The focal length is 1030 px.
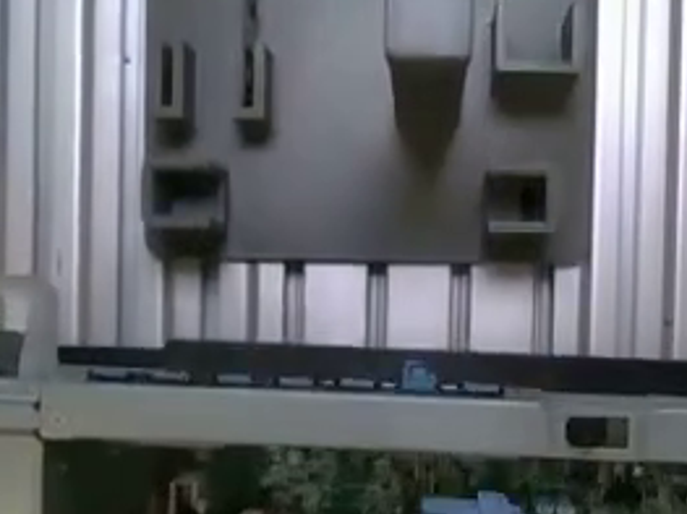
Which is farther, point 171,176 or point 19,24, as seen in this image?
point 19,24

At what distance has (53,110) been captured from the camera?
1.650 ft

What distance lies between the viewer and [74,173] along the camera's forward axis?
0.499m

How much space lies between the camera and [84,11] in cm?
50.6

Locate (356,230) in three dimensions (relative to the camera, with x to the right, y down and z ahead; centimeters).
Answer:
(0.7, -1.1, 48.6)

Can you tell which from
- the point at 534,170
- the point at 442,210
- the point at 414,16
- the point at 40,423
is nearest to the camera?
the point at 40,423

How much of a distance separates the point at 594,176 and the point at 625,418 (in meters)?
0.198

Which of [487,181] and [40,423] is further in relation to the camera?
[487,181]

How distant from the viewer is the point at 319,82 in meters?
0.493

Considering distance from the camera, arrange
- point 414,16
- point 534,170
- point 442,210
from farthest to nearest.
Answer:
point 442,210 > point 534,170 > point 414,16

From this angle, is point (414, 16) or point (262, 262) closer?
point (414, 16)

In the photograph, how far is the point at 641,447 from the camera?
1.007 feet

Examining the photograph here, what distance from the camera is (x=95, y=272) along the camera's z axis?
49.5 centimetres

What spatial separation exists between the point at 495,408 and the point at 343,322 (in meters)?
0.182

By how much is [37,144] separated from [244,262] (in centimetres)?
11.0

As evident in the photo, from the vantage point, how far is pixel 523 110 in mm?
487

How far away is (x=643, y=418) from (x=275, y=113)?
0.250 m

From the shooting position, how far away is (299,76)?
1.619ft

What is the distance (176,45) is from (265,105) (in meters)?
0.047

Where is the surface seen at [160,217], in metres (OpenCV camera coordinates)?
(-0.078, -0.016, 0.456)

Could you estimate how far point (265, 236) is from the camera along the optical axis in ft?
1.599

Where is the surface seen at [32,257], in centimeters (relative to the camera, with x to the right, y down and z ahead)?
(-14.4, 0.1, 49.7)

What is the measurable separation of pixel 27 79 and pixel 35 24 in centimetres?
2.6
